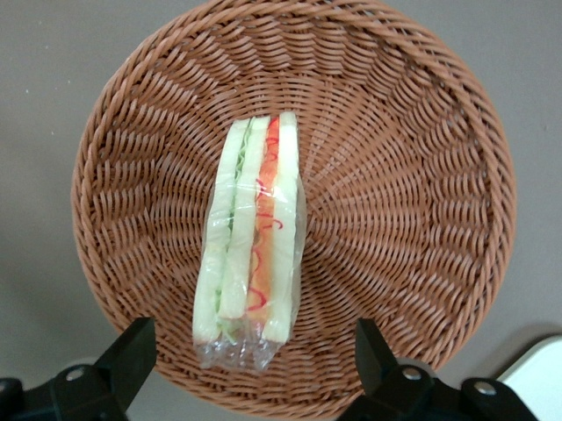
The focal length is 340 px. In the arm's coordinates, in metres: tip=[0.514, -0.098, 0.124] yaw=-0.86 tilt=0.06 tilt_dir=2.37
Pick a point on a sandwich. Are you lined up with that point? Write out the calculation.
Sandwich: pixel (253, 241)
Spot straight below the gripper: (258, 322)
Offset right in the picture ≈ -0.005 m
Offset up in the picture ≈ 0.034 m
Picture right, in the arm's axes = (cos(yaw), sin(yaw)) = (cos(-0.86), sin(-0.86)) = (0.652, -0.758)
Picture up, in the arm's axes = (-sin(yaw), cos(yaw)) = (0.758, 0.652)
Move = offset right × picture right + offset up × picture up = -0.005 × (0.652, -0.758) + 0.034 × (0.758, 0.652) = (0.023, 0.026) m
New position = tip + move = (0.514, -0.098) + (0.023, 0.026) = (0.537, -0.072) m
Distance to move = √(0.023² + 0.026²) = 0.035 m
Lined up (within 0.02 m)? 0.035 ≥ 0.02, so no
